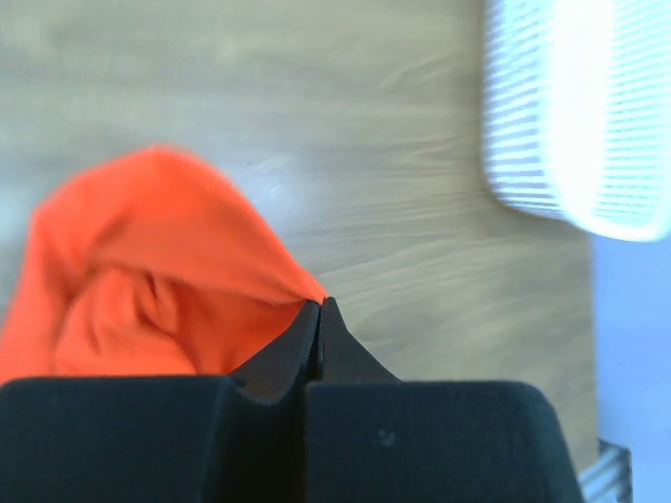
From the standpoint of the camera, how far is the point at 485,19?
456 millimetres

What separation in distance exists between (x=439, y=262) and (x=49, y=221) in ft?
1.06

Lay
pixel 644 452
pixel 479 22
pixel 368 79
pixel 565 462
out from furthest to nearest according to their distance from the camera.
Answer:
pixel 644 452
pixel 479 22
pixel 368 79
pixel 565 462

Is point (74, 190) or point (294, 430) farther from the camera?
point (74, 190)

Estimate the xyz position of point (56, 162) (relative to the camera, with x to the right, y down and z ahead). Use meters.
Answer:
(-0.173, -0.058, 0.248)

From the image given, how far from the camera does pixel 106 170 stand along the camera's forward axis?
23.8 cm

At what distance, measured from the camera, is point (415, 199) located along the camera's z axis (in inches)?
15.72

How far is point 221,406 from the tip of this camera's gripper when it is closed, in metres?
0.11

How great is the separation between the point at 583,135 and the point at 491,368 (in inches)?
12.52

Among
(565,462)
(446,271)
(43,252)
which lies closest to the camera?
(565,462)

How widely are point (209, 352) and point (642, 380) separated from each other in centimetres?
55.1

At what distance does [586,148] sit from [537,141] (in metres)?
0.20

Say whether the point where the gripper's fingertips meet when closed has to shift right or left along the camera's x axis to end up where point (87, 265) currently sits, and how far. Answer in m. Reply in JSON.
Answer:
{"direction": "left", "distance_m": 0.137}

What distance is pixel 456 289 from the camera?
0.42m

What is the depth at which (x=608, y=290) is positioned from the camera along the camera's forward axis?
537 millimetres

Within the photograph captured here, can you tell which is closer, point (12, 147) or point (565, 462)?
point (565, 462)

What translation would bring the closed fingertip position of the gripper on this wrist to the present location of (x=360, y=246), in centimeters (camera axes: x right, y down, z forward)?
(2.5, -2.6, 21.4)

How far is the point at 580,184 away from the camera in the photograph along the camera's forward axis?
20.09 inches

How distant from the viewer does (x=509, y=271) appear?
1.547ft

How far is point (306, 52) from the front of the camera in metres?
0.34

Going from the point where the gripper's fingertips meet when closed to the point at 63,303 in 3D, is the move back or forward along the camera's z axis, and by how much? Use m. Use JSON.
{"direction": "forward", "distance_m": 0.078}

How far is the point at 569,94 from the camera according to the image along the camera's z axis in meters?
0.51

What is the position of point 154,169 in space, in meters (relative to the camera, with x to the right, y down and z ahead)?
(-0.110, -0.053, 0.244)

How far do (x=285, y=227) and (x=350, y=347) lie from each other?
239 millimetres

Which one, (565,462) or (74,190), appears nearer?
(565,462)

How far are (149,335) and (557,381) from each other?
490 millimetres

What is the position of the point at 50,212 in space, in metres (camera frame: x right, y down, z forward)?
(-0.160, -0.025, 0.225)
